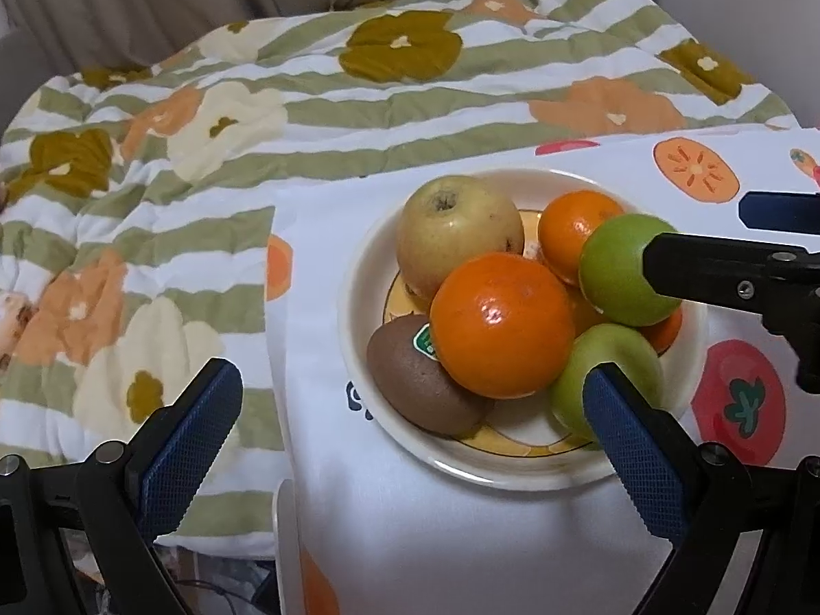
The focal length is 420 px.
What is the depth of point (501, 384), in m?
0.15
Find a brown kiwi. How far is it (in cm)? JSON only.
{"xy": [417, 385], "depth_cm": 17.3}
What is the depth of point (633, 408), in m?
0.09
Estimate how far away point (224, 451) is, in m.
0.42
